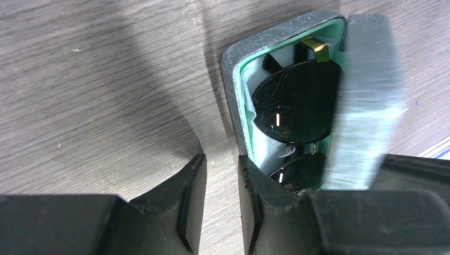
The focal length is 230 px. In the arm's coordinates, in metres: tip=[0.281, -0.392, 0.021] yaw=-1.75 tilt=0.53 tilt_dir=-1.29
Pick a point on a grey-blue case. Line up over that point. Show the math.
Grey-blue case: pixel (234, 79)
Spot straight below the gripper: (217, 151)
Error right in the picture: about 0.000 m
Error up in the picture: about 0.059 m
Picture right, in the arm's axes = (cos(yaw), sin(yaw)) = (cos(-1.75), sin(-1.75)) = (-0.178, -0.984)
Picture up, in the arm's axes = (-sin(yaw), cos(yaw)) = (0.984, -0.178)
Move = error right * picture right + error up * picture up = 0.000 * (-0.178, -0.984) + 0.059 * (0.984, -0.178) = (0.058, -0.011) m
Target = tip + move = (0.281, -0.392) + (0.058, -0.011) = (0.339, -0.403) m
Distance to move = sqrt(0.058^2 + (-0.011)^2) = 0.059 m
Already lined up (within 0.02 m)? 0.059 >= 0.02, so no
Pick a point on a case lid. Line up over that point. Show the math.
Case lid: pixel (366, 106)
Spot straight below the gripper: (217, 151)
Error right in the picture: about 0.038 m
Error up in the picture: about 0.057 m
Picture right, in the arm's axes = (cos(yaw), sin(yaw)) = (cos(-1.75), sin(-1.75)) = (-0.178, -0.984)
Picture up, in the arm's axes = (-sin(yaw), cos(yaw)) = (0.984, -0.178)
Move = error right * picture right + error up * picture up = 0.038 * (-0.178, -0.984) + 0.057 * (0.984, -0.178) = (0.049, -0.048) m
Target = tip + move = (0.281, -0.392) + (0.049, -0.048) = (0.330, -0.440) m
Distance to move = sqrt(0.049^2 + (-0.048)^2) = 0.069 m
Already lined up (within 0.02 m)? 0.069 >= 0.02, so no
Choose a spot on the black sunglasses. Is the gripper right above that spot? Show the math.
Black sunglasses: pixel (297, 106)
Spot straight below the gripper: (217, 151)
Error right in the picture: about 0.039 m
Error up in the picture: about 0.037 m
Picture right, in the arm's axes = (cos(yaw), sin(yaw)) = (cos(-1.75), sin(-1.75)) = (-0.178, -0.984)
Picture up, in the arm's axes = (-sin(yaw), cos(yaw)) = (0.984, -0.178)
Move = error right * picture right + error up * picture up = 0.039 * (-0.178, -0.984) + 0.037 * (0.984, -0.178) = (0.029, -0.045) m
Target = tip + move = (0.281, -0.392) + (0.029, -0.045) = (0.310, -0.437) m
Distance to move = sqrt(0.029^2 + (-0.045)^2) = 0.054 m
Lined up (within 0.02 m)? 0.054 >= 0.02, so no
